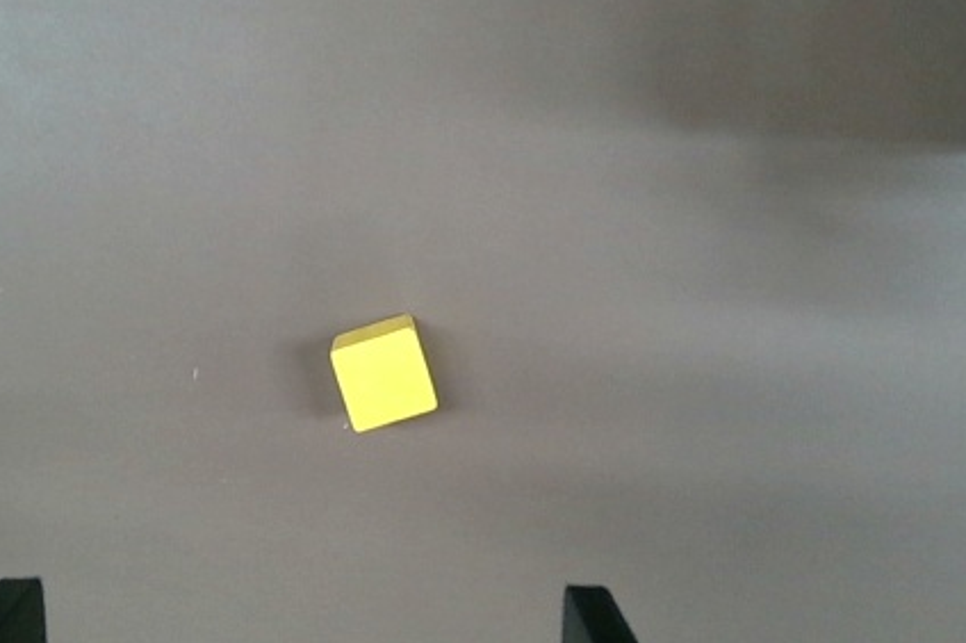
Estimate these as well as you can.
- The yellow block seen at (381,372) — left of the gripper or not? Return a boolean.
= false
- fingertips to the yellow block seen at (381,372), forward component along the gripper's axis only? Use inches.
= 12.9
